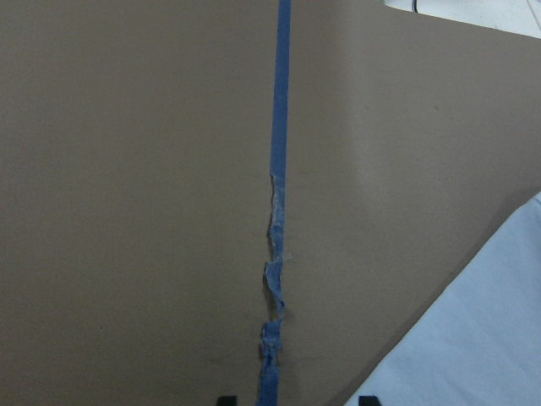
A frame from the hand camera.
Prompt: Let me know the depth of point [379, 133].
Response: Approx. 0.277m

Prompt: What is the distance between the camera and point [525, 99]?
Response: Approx. 0.325m

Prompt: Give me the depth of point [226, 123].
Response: Approx. 0.257m

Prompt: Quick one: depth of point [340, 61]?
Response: Approx. 0.306m

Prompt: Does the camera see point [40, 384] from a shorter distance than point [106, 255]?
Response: Yes

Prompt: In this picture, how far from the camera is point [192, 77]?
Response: Approx. 0.272m

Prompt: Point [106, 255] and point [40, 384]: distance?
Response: Approx. 0.063m

